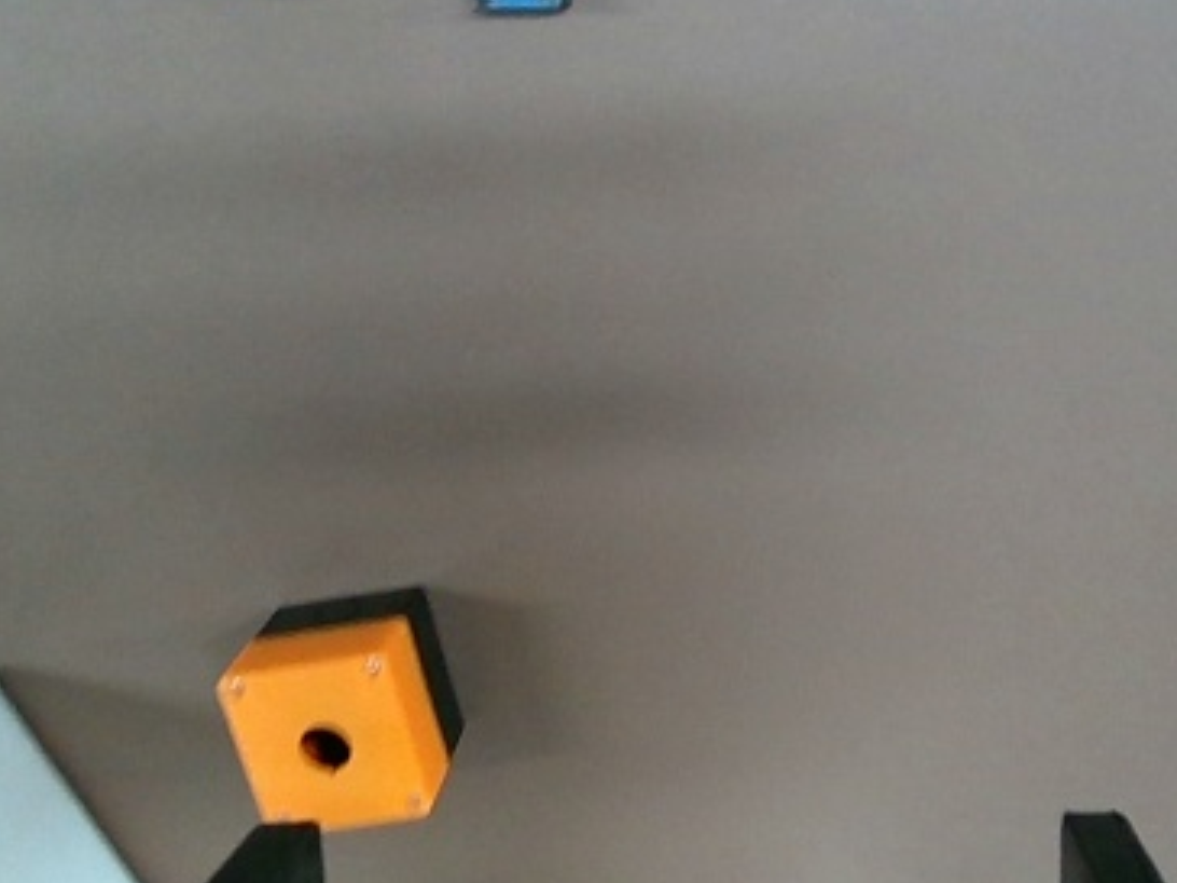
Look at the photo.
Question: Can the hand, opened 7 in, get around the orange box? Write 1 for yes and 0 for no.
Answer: 1

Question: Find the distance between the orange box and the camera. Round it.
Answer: 20 in

